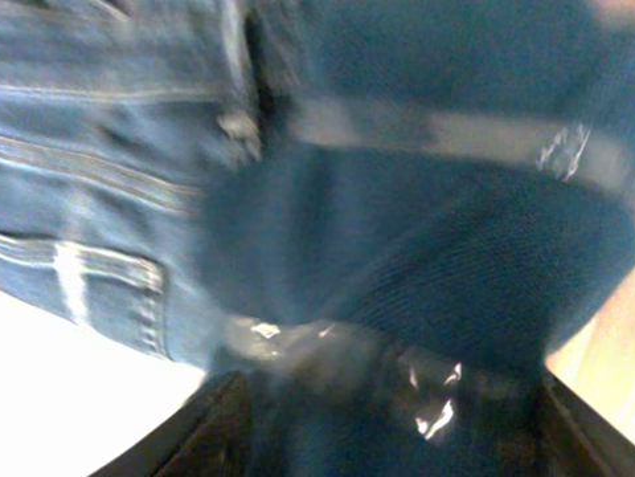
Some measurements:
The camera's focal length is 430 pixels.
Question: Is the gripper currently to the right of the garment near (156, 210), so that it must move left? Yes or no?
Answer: yes

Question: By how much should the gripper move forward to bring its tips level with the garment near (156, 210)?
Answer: 10.5 centimeters

